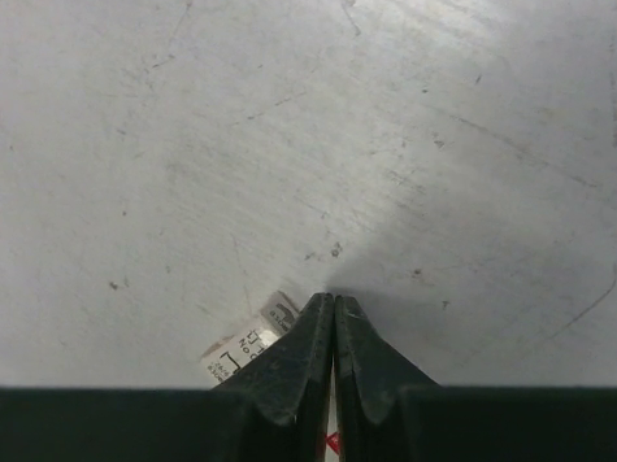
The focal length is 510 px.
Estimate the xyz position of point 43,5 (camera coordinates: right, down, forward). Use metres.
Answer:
(-0.079, -0.067, 0.159)

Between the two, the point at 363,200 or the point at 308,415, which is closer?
the point at 308,415

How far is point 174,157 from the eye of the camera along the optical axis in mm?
157

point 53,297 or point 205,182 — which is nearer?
point 205,182

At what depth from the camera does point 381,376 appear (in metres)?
0.084

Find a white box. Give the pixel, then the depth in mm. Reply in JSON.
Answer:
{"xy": [239, 347], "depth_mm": 168}

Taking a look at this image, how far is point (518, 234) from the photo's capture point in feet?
0.410

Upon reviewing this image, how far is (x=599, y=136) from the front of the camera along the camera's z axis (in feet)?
0.367

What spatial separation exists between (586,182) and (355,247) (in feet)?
0.200

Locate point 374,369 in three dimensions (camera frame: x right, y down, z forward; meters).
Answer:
(0.012, 0.024, 0.088)

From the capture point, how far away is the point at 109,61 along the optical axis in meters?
0.156

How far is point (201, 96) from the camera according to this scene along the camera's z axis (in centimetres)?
14.7

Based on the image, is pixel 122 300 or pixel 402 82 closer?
pixel 402 82

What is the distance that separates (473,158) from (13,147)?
0.152 metres

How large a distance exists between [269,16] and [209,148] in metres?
0.041

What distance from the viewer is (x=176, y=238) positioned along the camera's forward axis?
166mm

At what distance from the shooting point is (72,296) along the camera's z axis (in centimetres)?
19.1

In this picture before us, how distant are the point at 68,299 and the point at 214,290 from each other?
65mm
